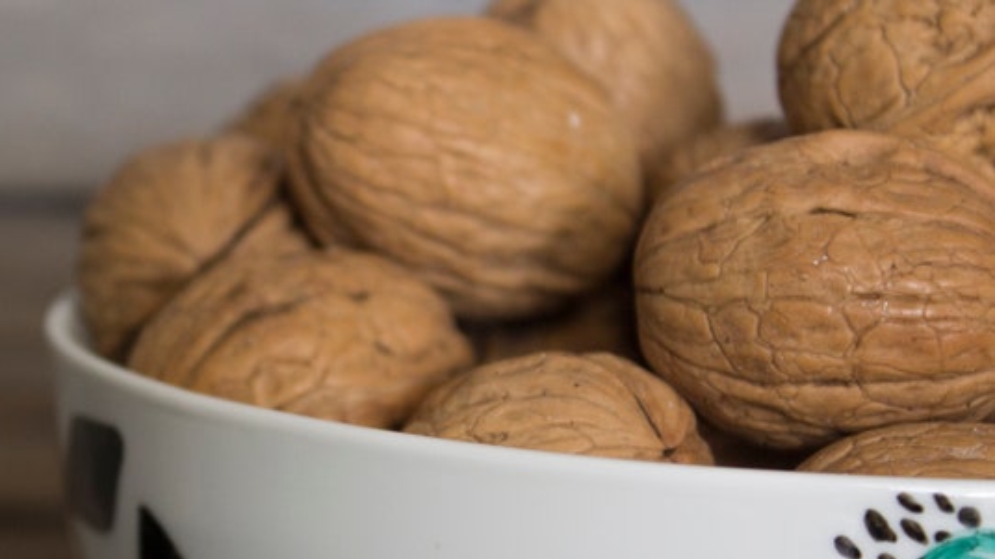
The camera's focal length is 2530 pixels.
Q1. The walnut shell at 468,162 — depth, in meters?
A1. The camera is 0.285 m from the walnut shell at 468,162.

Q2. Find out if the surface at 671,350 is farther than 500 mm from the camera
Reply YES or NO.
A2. NO

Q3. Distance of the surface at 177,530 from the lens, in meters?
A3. Somewhere near 0.257 m.

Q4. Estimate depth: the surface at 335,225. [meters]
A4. I'd estimate 0.296 m.

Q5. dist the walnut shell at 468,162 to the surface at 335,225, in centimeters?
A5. Approximately 2.0 cm.

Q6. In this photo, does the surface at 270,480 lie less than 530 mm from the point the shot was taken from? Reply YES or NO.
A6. YES

